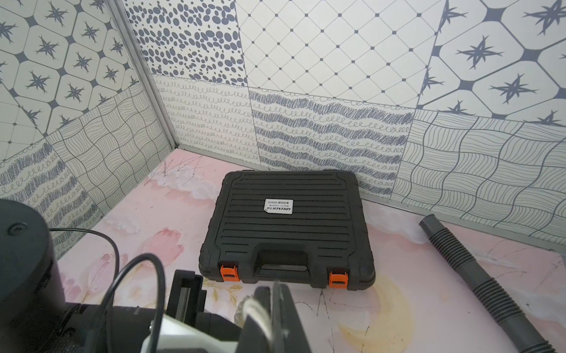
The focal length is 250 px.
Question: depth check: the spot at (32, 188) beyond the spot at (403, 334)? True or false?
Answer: True

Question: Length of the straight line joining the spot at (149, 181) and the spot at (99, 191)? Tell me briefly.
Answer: Straight line: 14.6 centimetres.

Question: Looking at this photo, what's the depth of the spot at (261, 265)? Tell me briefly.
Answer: The depth is 56.7 centimetres.

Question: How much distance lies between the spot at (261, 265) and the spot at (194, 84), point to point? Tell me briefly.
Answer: Close to 53.9 centimetres.

